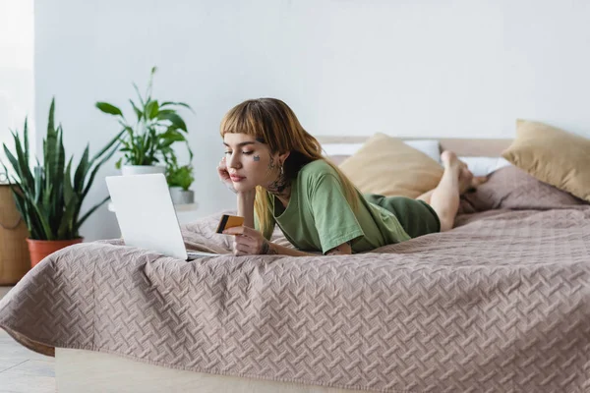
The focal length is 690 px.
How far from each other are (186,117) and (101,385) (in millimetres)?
2497

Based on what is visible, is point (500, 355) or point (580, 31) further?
point (580, 31)

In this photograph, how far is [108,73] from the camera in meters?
4.00

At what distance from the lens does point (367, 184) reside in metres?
3.04

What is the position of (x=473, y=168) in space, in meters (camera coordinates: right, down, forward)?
(0.82, -0.13, 3.20)

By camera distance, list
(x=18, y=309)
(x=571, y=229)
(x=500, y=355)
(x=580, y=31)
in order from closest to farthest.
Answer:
(x=500, y=355) < (x=18, y=309) < (x=571, y=229) < (x=580, y=31)

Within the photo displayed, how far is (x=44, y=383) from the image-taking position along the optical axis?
213 centimetres

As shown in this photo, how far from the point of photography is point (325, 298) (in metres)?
1.44

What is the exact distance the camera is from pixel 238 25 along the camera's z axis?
3.80 m

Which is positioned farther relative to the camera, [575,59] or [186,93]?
[186,93]

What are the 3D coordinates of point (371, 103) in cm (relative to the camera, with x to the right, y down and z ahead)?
(40, -49, 363)

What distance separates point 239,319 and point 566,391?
26.1 inches

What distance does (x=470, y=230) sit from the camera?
2.39 m

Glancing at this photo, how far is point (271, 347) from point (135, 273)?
36 centimetres

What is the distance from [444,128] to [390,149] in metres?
0.50

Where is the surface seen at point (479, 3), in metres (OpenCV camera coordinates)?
(0.91, -0.95, 3.42)

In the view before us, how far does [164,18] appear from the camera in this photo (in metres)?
3.90

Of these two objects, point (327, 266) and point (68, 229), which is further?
point (68, 229)

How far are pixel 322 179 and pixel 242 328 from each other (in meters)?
0.46

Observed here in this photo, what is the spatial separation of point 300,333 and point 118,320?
428mm

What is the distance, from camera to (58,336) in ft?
5.25

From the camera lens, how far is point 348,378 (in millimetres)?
1413

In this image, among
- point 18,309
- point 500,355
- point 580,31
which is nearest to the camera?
point 500,355
